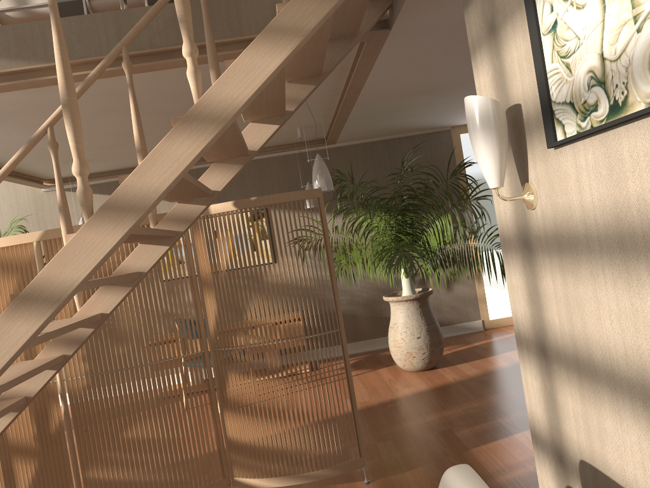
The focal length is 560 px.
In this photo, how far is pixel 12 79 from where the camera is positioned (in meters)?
2.92

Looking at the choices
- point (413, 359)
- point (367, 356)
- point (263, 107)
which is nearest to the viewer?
point (263, 107)

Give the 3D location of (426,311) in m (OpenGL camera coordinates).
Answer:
(0.93, -0.62, -5.18)

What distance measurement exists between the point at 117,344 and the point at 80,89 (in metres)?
1.30

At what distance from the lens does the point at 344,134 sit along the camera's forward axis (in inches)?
232

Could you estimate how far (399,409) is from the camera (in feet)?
13.9

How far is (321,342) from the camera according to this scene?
6.46 meters

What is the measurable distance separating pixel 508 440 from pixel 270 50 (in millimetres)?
2663

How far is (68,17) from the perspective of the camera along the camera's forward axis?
2888 mm

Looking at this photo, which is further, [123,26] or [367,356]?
[367,356]

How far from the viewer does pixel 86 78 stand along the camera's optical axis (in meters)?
2.77

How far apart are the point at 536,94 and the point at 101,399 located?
2.54m

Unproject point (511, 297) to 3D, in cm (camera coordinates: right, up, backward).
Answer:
(64, -18, -193)

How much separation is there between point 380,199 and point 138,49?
300 cm

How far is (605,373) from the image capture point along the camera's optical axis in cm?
140

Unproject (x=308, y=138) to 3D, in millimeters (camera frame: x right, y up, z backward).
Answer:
(-180, 1168, -6256)

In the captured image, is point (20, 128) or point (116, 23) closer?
point (116, 23)

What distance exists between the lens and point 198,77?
6.21 ft

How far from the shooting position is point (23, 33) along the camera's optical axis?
2874 millimetres

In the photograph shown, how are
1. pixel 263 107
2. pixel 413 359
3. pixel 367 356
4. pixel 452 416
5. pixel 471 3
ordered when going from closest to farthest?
pixel 471 3
pixel 263 107
pixel 452 416
pixel 413 359
pixel 367 356

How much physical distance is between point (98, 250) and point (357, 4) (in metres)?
1.50

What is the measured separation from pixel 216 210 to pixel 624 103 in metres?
2.22

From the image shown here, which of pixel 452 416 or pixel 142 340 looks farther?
pixel 452 416
